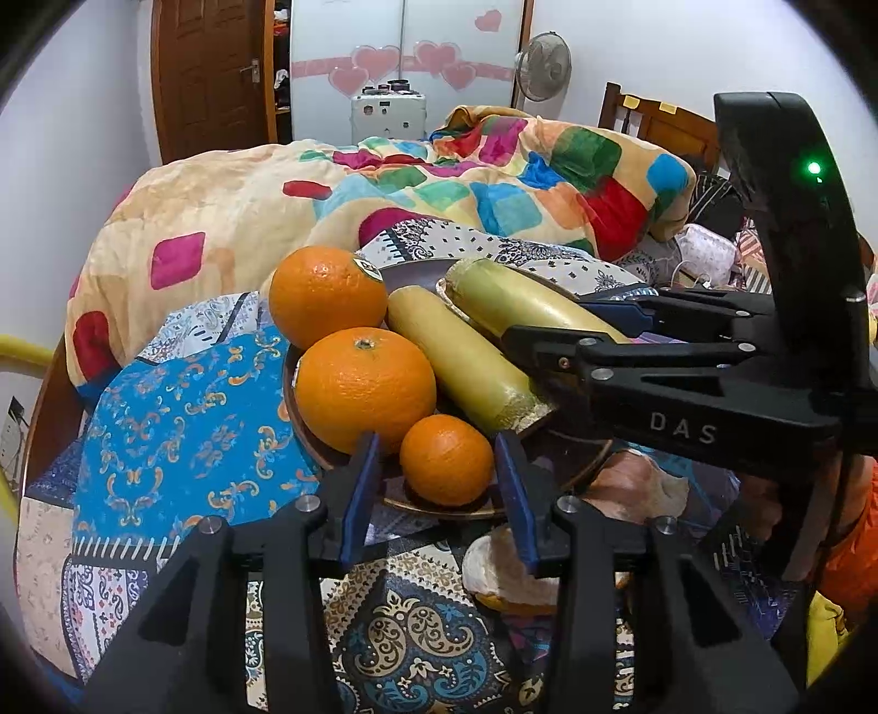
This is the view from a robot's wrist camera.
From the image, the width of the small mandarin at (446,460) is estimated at 4 cm.
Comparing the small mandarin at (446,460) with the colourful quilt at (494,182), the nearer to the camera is the small mandarin.
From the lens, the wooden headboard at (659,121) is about 95 cm away.
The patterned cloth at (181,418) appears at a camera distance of 16 cm.
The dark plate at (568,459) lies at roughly 14 cm from the camera.
